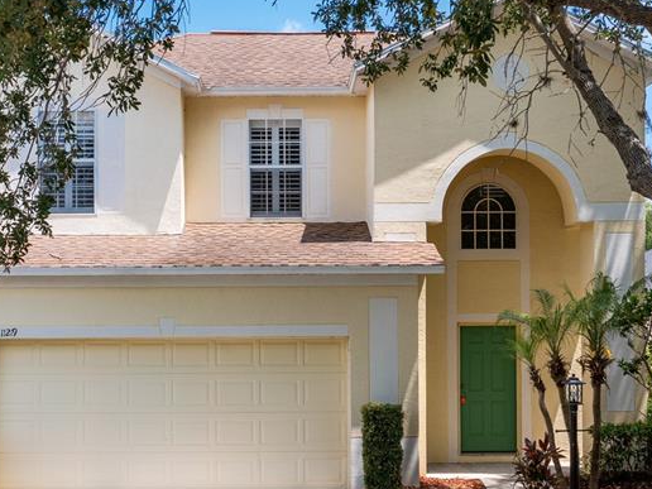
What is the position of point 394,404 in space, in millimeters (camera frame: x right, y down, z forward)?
(953, 2235, 12476)

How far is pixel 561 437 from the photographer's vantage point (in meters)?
14.4

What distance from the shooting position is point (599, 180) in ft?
45.0

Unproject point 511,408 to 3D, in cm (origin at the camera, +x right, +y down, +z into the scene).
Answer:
(310, 275, 1509)

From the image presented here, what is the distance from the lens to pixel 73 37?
6827mm

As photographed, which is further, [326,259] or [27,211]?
[326,259]

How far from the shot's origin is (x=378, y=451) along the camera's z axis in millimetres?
12164

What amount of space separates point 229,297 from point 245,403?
1.59 meters

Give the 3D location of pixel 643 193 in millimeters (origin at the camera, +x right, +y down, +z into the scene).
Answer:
(3120, -502, 8832)

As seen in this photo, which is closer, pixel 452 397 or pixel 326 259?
pixel 326 259

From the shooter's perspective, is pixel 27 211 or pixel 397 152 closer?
pixel 27 211

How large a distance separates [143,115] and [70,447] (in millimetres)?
5066

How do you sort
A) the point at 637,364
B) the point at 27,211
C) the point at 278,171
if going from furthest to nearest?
the point at 278,171 → the point at 637,364 → the point at 27,211

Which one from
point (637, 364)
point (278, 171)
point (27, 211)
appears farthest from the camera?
point (278, 171)

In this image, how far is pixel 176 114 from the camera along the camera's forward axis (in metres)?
13.5

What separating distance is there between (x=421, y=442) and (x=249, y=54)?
7476mm

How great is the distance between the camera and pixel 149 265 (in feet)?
39.8

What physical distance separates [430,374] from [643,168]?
7076 millimetres

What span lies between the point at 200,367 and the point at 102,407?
1515 millimetres

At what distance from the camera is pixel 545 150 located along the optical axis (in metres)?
13.7

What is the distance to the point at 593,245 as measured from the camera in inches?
547

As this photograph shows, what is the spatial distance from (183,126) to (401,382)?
5289 millimetres

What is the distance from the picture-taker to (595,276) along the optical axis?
13222mm
